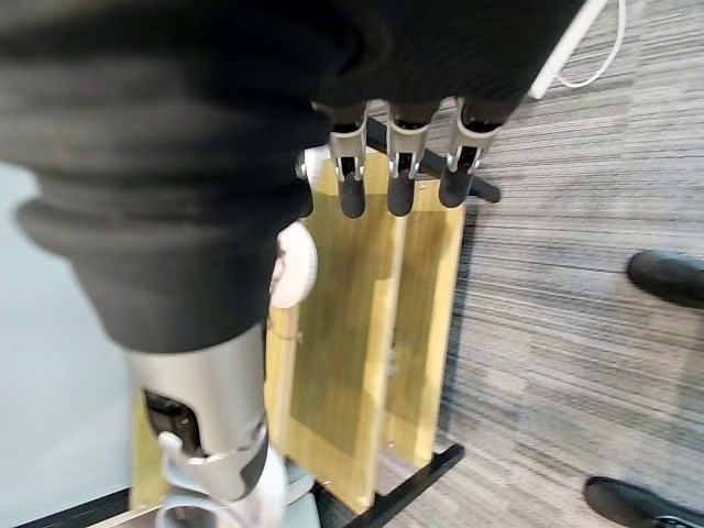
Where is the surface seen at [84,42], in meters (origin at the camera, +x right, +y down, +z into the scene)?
(-0.026, -0.025, 0.036)

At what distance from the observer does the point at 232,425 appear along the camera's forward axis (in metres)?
0.072

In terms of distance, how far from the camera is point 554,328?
1.975ft

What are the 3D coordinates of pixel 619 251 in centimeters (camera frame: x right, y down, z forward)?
(44.2, -4.4, 54.1)

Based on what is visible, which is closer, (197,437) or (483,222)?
(197,437)

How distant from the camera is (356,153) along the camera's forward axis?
140 millimetres

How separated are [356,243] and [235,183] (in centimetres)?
50.0

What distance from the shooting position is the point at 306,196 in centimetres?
6.4

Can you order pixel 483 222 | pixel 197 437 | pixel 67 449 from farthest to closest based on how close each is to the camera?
1. pixel 483 222
2. pixel 67 449
3. pixel 197 437

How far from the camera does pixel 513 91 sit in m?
0.071

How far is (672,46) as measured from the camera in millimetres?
491

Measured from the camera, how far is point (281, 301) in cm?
38.2

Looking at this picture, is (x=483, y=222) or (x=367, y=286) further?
(x=483, y=222)

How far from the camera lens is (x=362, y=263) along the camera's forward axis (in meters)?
0.540

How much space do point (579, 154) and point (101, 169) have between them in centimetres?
71.7

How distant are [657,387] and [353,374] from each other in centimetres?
44.4

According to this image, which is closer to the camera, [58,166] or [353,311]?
[58,166]

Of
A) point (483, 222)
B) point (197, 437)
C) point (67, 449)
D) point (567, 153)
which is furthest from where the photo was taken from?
point (483, 222)

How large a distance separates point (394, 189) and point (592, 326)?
55.8cm

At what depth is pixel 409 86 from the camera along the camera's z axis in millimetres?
65

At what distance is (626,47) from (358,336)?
2.006 ft

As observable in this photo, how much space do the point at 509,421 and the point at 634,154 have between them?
490 millimetres

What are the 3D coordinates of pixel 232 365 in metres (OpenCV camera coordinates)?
(-0.019, 0.016, 0.064)
